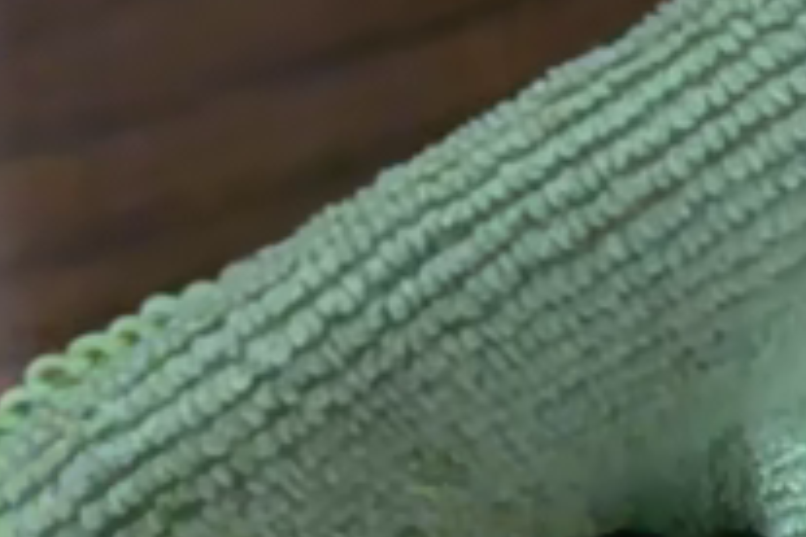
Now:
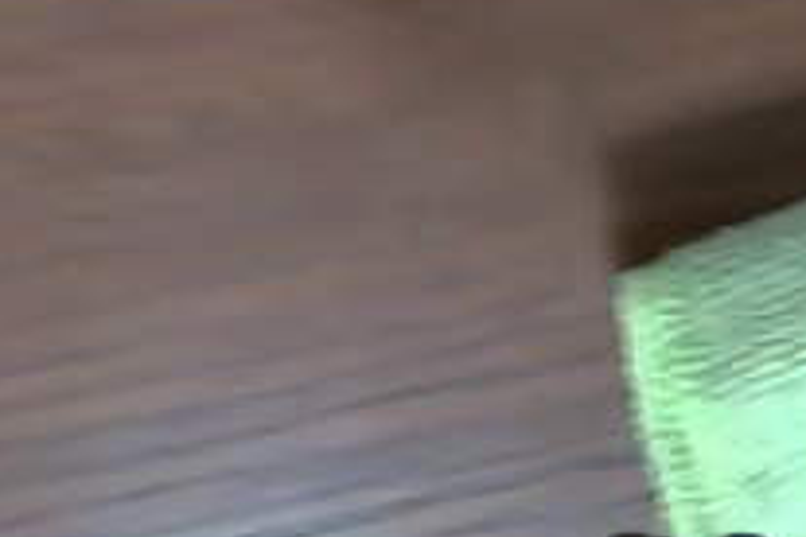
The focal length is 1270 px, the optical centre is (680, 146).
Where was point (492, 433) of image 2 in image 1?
out of view
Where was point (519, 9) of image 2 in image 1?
out of view
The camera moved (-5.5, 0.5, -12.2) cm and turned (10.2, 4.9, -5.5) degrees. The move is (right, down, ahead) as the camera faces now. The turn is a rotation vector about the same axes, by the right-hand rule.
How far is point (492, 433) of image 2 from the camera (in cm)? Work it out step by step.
Same point in image 1: out of view, so can't triangulate
Depth by eye ≈ 20.1 cm
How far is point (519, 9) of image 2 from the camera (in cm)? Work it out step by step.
Same point in image 1: out of view, so can't triangulate
Depth by eye ≈ 19.9 cm
